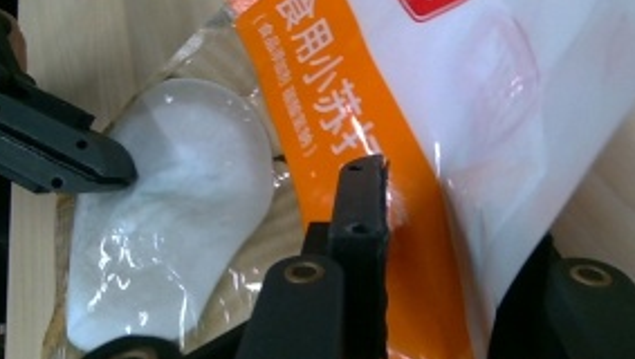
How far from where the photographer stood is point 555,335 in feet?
0.193

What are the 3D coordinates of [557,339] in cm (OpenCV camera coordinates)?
(3.0, 2.0, 5.8)

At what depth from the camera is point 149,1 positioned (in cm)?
26.4

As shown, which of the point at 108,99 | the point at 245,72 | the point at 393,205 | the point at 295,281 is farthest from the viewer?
the point at 108,99

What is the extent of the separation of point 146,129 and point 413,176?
11.0cm

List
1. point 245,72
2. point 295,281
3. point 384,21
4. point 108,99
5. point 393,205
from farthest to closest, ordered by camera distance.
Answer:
1. point 108,99
2. point 245,72
3. point 384,21
4. point 393,205
5. point 295,281

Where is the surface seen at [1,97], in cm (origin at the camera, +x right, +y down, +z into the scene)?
(-9.4, -2.5, 15.5)

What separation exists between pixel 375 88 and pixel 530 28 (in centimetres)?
3.7

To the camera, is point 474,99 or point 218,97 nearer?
point 474,99

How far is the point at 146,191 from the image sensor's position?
15.8cm

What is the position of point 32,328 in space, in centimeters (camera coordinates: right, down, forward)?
(-12.1, 6.4, 22.4)

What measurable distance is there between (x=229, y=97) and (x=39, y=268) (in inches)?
5.81

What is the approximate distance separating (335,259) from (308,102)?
0.230 feet

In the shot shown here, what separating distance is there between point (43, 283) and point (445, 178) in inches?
8.27

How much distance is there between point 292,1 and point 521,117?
91 millimetres

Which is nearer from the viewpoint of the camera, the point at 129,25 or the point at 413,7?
the point at 413,7

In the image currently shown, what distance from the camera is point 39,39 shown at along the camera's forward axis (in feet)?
1.147

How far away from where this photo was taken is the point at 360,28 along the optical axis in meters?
0.126

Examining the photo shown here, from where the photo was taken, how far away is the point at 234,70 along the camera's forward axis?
0.513 feet

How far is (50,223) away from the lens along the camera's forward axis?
24.8cm

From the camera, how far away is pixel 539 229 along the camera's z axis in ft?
0.238

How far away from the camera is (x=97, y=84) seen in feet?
0.884

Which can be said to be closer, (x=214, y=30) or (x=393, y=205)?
(x=393, y=205)
